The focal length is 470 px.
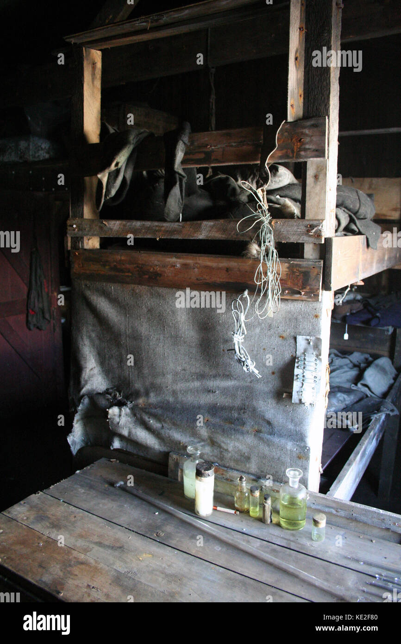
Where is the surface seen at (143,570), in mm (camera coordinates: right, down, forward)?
(-250, 1094, 2057)

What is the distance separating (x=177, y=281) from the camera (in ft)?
8.96

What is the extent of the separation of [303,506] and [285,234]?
1376mm

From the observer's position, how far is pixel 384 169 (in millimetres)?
6066

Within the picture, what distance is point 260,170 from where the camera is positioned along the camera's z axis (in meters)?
2.32

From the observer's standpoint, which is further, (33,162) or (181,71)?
(33,162)

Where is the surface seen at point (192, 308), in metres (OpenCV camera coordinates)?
(-0.05, -0.08, 2.72)

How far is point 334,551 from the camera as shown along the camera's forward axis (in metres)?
2.18

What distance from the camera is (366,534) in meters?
2.31

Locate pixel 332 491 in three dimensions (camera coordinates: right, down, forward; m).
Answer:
(0.82, 1.05, 2.90)

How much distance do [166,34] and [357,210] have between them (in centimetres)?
164

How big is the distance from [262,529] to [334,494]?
744 millimetres

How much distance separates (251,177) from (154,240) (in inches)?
31.2

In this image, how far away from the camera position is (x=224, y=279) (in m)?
2.57

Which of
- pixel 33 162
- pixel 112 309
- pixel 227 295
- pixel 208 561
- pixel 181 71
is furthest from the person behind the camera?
pixel 33 162

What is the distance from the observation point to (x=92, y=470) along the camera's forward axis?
2945mm

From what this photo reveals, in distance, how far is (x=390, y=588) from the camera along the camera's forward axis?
1.95 meters

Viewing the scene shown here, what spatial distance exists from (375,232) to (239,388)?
5.83 ft

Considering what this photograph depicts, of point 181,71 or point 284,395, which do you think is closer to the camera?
point 284,395

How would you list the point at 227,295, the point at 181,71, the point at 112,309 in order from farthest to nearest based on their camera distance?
the point at 181,71, the point at 112,309, the point at 227,295

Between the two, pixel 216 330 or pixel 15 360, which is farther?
pixel 15 360

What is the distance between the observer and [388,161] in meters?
6.03

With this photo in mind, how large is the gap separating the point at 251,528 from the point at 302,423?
592 millimetres
